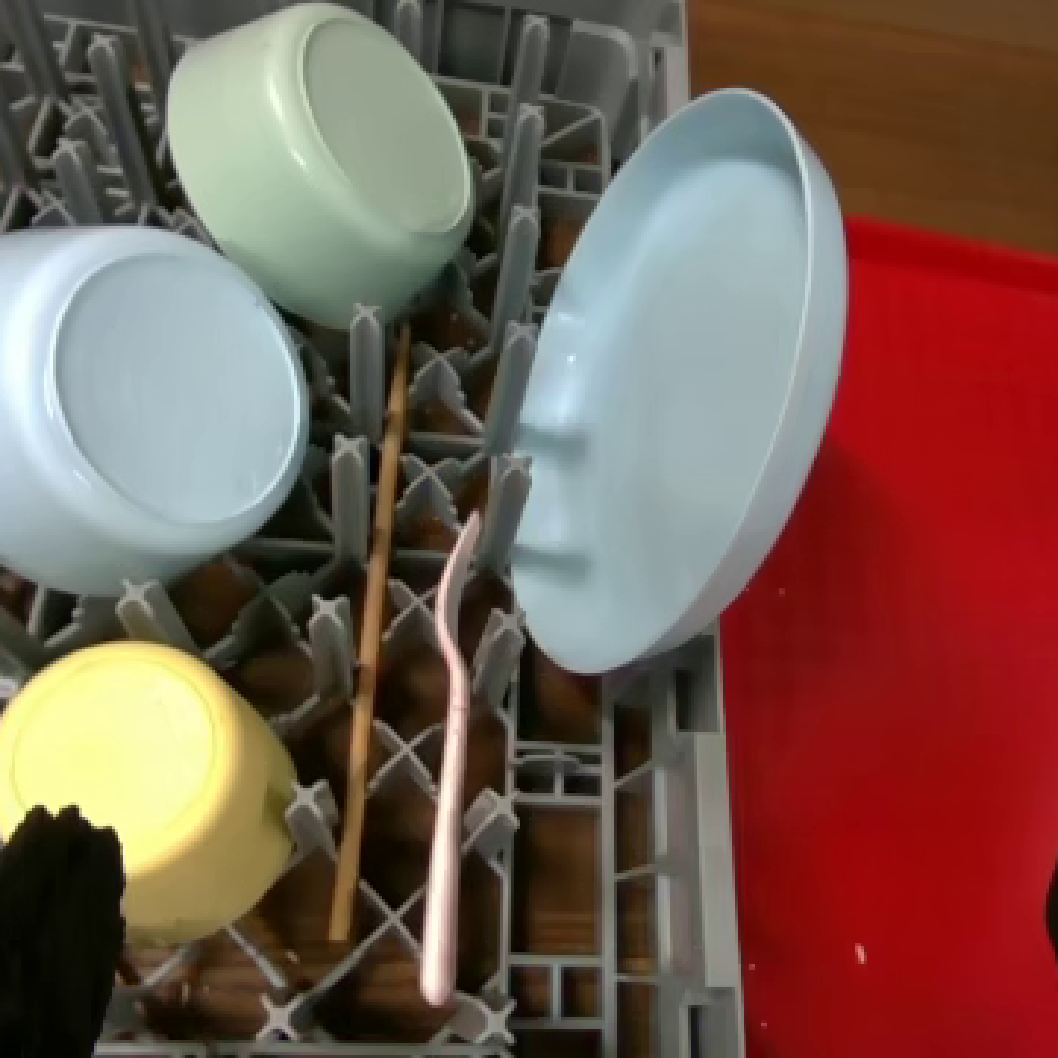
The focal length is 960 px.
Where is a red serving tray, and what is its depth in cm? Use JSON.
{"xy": [1027, 645], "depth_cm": 41.6}
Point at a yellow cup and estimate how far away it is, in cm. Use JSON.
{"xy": [130, 739], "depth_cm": 22.2}
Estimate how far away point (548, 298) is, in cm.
42.1
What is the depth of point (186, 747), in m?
0.223
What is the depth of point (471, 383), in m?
0.408
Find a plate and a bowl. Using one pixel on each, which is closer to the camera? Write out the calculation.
Plate: at (692, 336), depth ≈ 32.1 cm
Bowl: at (104, 412), depth ≈ 25.9 cm
Comparison: 25.9 < 32.1
Closer to the camera: bowl
